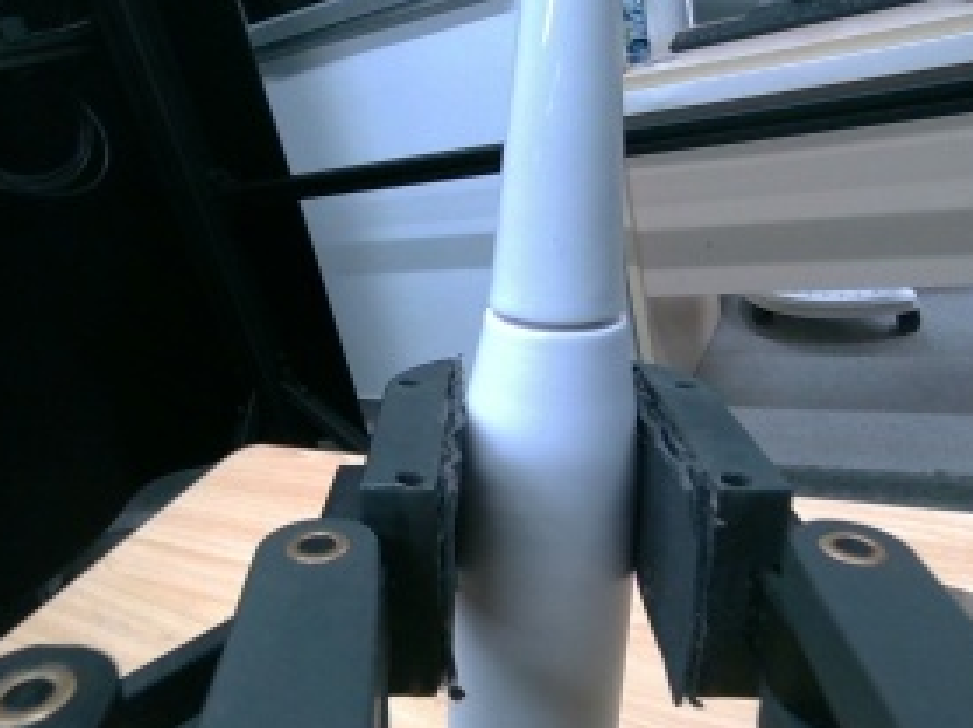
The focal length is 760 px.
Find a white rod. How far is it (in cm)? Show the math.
Location: (547, 488)
Edge pixels: (475, 375), (632, 383)
Span in the image = sqrt((632 - 475)^2 + (383 - 375)^2) = 157 px
Physical span ≈ 1.8 cm
Distance = focal length * physical span / span in the image = 760 * 1.8 / 157 = 8.7 cm
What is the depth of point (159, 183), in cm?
130.6
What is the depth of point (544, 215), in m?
0.082
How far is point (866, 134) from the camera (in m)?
1.126
